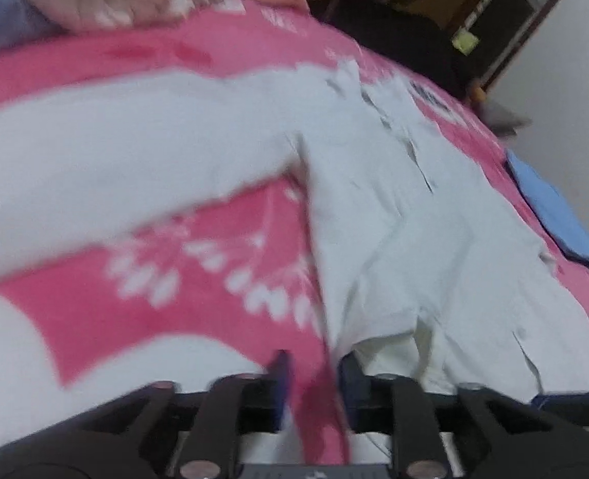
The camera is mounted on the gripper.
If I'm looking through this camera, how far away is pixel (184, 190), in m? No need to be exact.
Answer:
Roughly 0.21 meters.
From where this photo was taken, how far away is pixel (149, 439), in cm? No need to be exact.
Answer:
The depth is 7 centimeters.
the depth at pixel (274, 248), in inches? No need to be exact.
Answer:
Somewhere near 9 inches.
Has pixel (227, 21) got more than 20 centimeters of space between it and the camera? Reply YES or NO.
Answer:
YES
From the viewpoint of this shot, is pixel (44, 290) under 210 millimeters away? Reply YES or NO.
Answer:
YES
